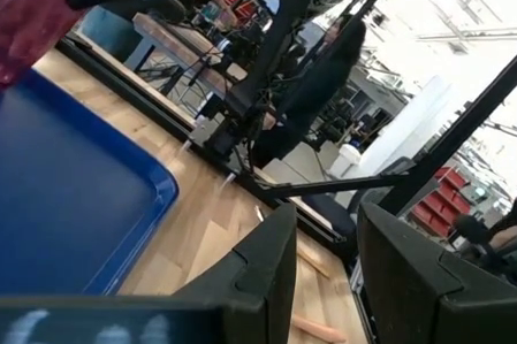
fingertips to the translucent dark-red plastic cup, forward component along the gripper's pointing direction only?
31.8 centimetres
Tell me if the translucent dark-red plastic cup is further right than the fingers.
no
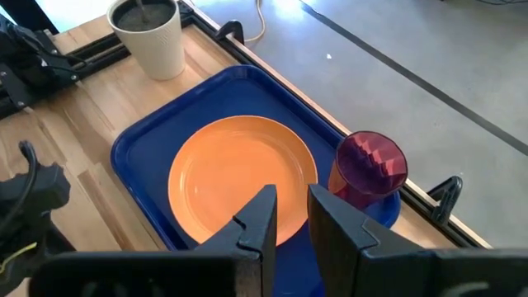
fingertips to the plate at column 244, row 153, forward component along the gripper's pointing direction only?
37.3 centimetres
Tell me if the plate is further right than the fingers.
no
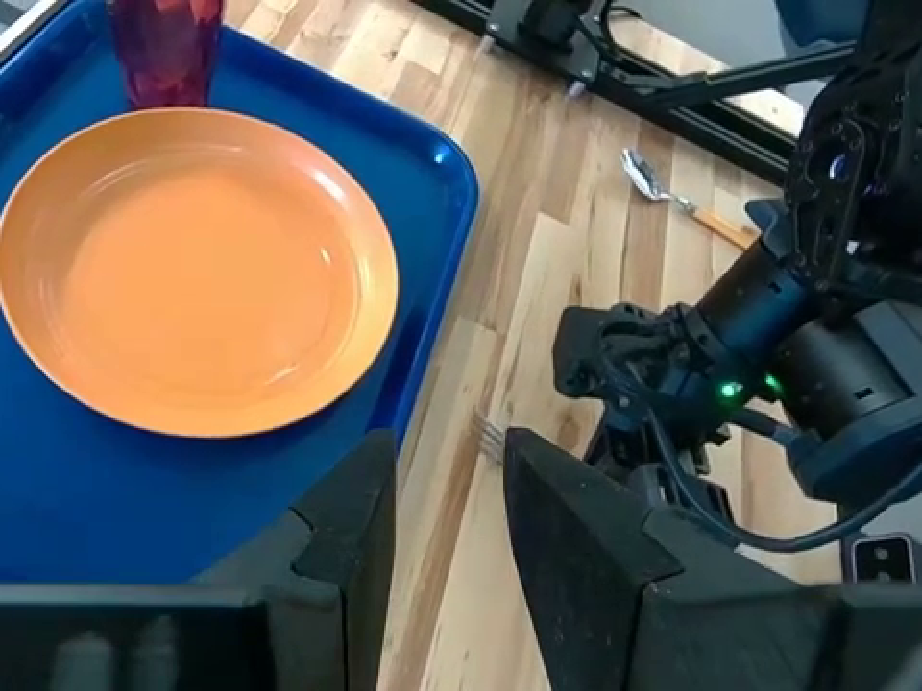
fingertips to the translucent dark-red plastic cup, forward component along the gripper's pointing direction only?
38.6 centimetres
Tell me if the translucent dark-red plastic cup is further right than the fingers.
no
